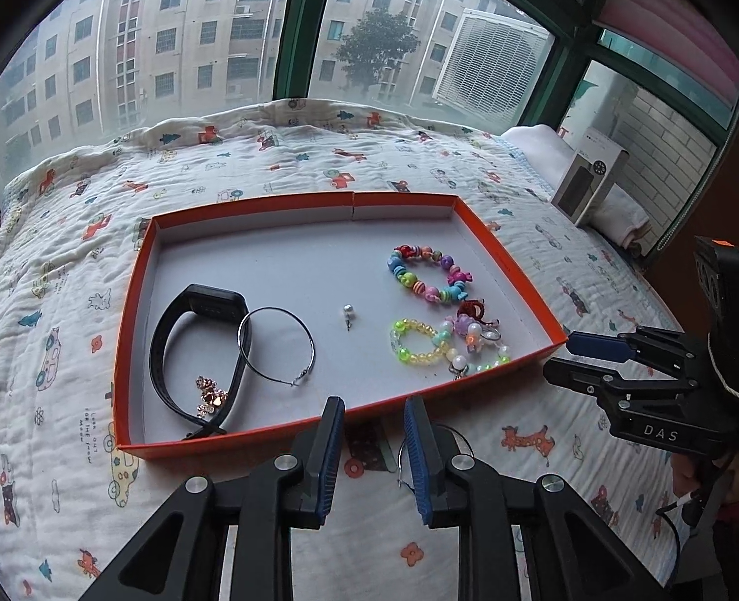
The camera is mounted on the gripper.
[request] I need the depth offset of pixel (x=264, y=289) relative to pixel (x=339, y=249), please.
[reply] Approx. -4.2 cm
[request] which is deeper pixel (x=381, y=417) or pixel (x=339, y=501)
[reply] Pixel (x=381, y=417)
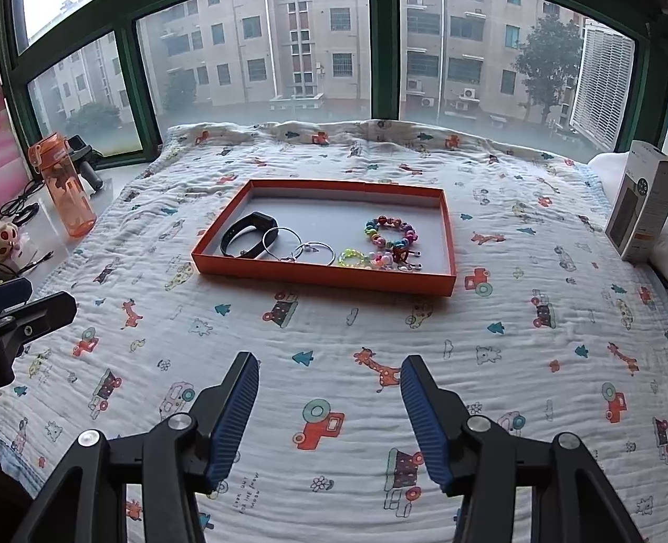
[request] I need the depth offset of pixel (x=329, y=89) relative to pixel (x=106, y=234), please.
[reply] Approx. 14.7 cm
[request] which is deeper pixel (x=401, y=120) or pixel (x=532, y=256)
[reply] Pixel (x=401, y=120)
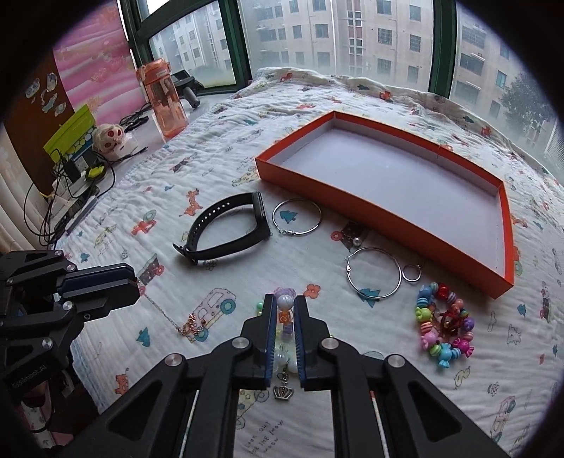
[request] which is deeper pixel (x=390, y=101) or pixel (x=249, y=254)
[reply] Pixel (x=390, y=101)
